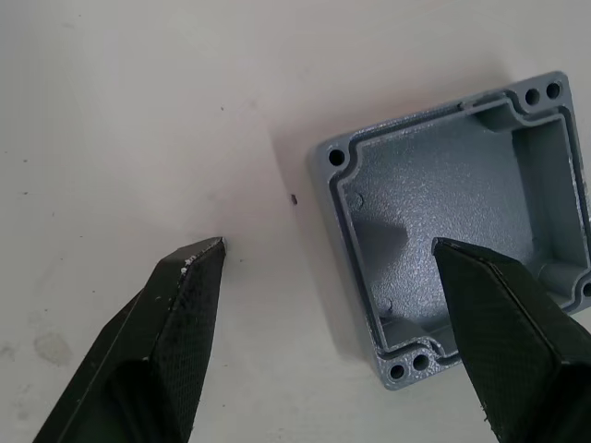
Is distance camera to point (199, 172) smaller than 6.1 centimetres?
no
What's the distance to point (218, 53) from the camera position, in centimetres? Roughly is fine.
10 centimetres
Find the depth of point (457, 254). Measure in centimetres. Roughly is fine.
9 centimetres
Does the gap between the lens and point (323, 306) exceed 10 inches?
no
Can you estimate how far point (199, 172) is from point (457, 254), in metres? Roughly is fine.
0.07 metres
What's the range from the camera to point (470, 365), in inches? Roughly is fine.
3 inches
